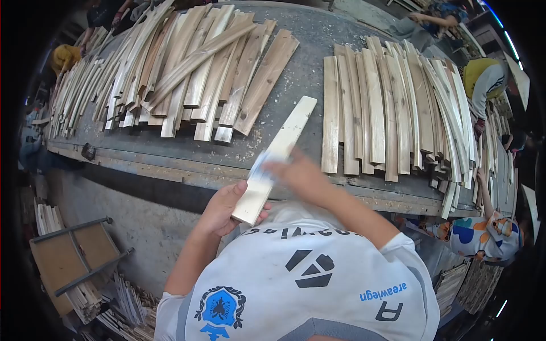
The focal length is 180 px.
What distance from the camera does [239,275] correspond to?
0.18 metres

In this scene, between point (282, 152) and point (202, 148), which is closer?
point (282, 152)

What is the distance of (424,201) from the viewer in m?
0.59

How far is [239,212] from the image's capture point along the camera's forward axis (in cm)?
29.6

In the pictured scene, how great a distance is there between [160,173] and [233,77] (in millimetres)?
400

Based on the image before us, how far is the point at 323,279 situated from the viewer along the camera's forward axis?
7.00 inches

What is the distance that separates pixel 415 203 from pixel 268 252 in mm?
689

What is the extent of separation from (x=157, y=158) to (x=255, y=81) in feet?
1.42

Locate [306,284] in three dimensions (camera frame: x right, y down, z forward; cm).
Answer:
(2.7, 11.9, 17.3)

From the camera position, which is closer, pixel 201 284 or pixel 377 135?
pixel 201 284

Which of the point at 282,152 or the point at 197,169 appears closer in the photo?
the point at 282,152

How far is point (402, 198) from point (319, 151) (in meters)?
0.40

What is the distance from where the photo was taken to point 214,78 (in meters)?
0.41

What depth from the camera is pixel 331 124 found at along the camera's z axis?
523 millimetres

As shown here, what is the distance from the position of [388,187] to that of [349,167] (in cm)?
20.7

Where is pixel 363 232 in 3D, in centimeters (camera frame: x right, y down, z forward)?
(16.6, 10.8, 31.9)

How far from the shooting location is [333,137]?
20.42 inches

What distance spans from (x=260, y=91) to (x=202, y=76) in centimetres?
18.6

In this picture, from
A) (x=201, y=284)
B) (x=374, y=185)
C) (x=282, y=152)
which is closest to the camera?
(x=201, y=284)

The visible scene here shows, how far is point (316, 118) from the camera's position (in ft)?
1.79

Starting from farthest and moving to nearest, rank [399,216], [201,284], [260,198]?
[399,216] → [260,198] → [201,284]

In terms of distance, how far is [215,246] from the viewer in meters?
0.29

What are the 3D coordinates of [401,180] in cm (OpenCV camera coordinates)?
(47.2, 0.2, 57.7)
